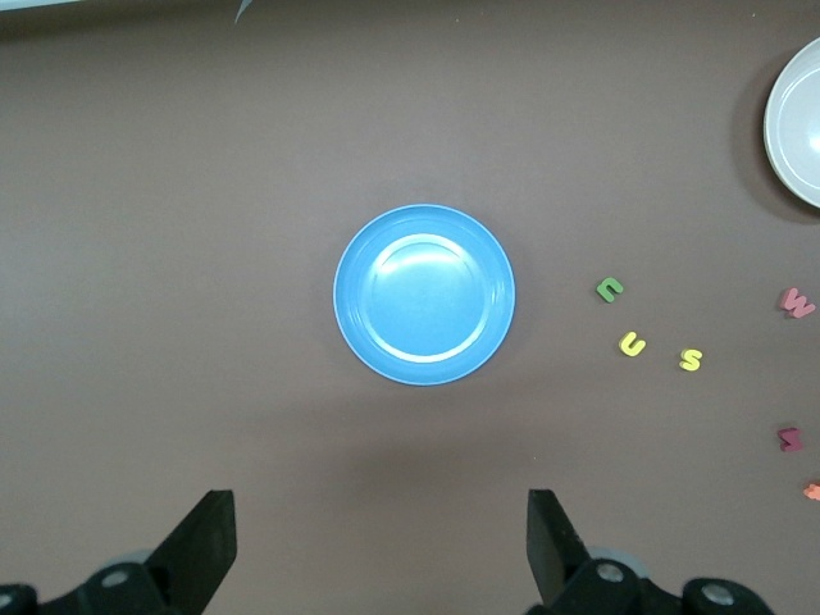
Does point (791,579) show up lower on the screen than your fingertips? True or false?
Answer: true
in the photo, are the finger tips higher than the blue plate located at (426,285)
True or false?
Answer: false
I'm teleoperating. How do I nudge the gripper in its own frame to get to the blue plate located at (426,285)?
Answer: right by 0.9 inches, up by 2.3 inches, forward by 15.8 inches
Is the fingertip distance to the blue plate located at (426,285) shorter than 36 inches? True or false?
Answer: true
